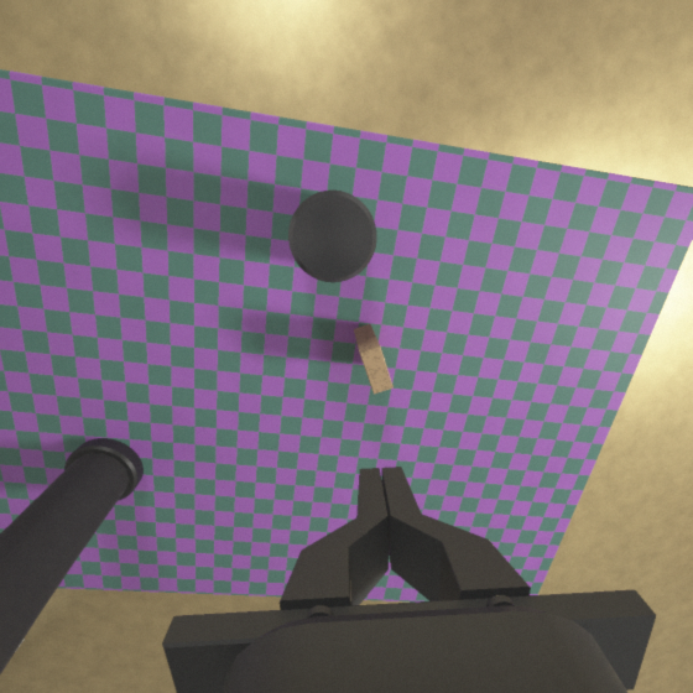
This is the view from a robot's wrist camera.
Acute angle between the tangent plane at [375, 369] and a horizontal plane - 0 deg
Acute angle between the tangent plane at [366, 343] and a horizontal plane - 89 deg
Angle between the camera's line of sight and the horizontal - 70 deg
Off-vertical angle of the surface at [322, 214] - 90 deg
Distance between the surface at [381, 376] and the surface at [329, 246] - 144 mm
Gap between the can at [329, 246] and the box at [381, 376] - 77 mm
